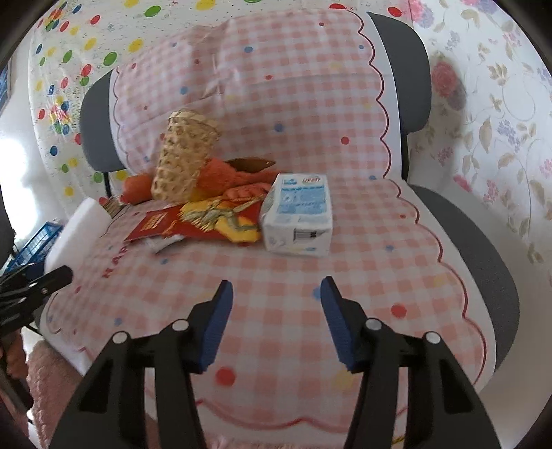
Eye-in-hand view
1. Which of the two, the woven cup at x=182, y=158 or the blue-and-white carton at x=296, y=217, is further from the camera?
The woven cup.
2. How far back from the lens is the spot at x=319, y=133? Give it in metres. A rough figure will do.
Approx. 0.33 metres.
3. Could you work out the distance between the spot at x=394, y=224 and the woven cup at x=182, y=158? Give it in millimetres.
Approx. 300 millimetres.
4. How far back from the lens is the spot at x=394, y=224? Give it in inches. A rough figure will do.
Approx. 9 inches.
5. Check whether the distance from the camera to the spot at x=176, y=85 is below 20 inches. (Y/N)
Y.
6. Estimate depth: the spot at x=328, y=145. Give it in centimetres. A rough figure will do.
Approx. 34 centimetres.
